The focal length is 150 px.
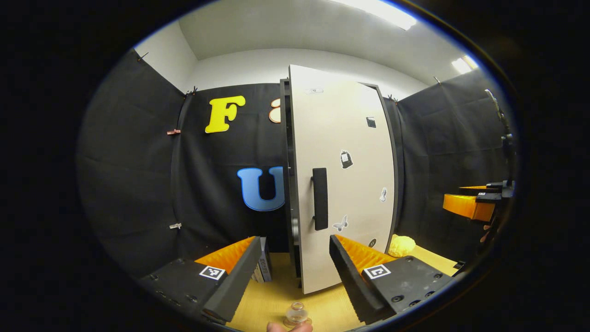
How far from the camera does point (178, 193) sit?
759 millimetres

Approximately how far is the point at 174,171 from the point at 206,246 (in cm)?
65.2

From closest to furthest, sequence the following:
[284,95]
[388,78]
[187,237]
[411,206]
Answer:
1. [284,95]
2. [187,237]
3. [411,206]
4. [388,78]

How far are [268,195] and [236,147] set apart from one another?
39.8 cm

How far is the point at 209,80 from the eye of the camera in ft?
2.959

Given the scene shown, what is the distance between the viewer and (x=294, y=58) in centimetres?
101.6

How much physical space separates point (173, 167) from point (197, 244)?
2.152ft

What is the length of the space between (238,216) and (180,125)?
0.860m

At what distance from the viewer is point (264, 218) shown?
2.818 ft

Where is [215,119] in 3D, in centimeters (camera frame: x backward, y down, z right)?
(-87.5, -38.2, -54.9)

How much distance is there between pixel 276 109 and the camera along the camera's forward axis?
951 millimetres

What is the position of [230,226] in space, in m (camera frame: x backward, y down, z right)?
(-0.834, 0.437, -0.416)

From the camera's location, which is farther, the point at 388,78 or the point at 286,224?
the point at 388,78

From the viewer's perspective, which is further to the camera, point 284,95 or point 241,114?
point 241,114

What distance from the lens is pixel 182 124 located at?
816 mm

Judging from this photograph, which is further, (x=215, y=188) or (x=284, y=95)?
(x=215, y=188)

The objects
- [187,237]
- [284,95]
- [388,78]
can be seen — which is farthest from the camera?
[388,78]

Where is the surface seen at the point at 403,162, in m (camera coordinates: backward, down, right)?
(-0.953, -0.053, 0.877)

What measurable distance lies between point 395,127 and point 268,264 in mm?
1379

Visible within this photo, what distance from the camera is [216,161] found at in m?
0.858

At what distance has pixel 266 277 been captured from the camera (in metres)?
0.506

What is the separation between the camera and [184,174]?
0.802 meters

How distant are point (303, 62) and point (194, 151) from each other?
124.7cm
